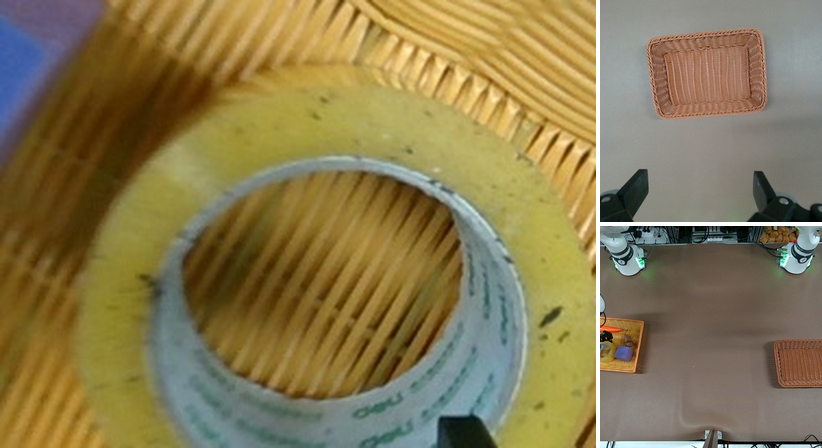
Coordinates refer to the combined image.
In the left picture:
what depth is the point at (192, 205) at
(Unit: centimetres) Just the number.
17.7
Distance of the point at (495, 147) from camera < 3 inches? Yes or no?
No.
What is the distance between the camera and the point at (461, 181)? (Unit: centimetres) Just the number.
17.6
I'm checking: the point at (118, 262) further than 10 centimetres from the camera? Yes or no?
Yes.
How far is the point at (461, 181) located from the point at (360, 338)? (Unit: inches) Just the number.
3.0
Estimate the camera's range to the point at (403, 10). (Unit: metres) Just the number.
0.200
